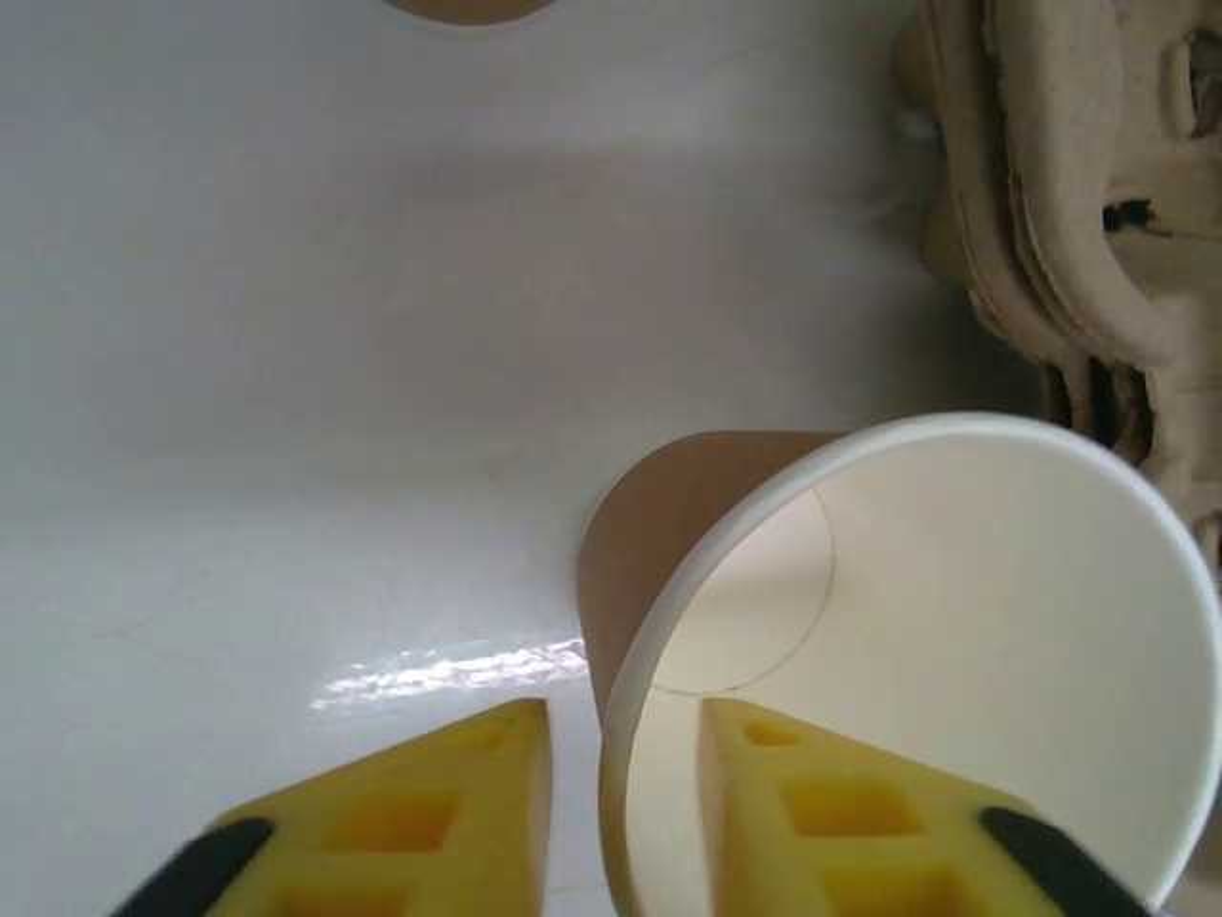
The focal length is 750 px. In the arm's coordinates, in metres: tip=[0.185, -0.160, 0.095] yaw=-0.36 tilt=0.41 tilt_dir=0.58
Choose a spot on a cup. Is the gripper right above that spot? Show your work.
Cup: pixel (965, 593)
Going straight down, the gripper lands at: (535, 570)
Error right in the picture ≈ 0.071 m
Error up in the picture ≈ 0.003 m
Picture right, in the arm's axes = (cos(yaw), sin(yaw)) = (cos(-0.36), sin(-0.36)) = (0.936, -0.352)
Picture up, in the arm's axes = (-sin(yaw), cos(yaw)) = (0.352, 0.936)
Move = error right × picture right + error up × picture up = 0.071 × (0.936, -0.352) + 0.003 × (0.352, 0.936) = (0.068, -0.022) m
New position = tip + move = (0.185, -0.160) + (0.068, -0.022) = (0.253, -0.182) m
Distance to move = √(0.068² + (-0.022)²) = 0.071 m
Lined up (within 0.02 m)? 0.071 ≥ 0.02, so no
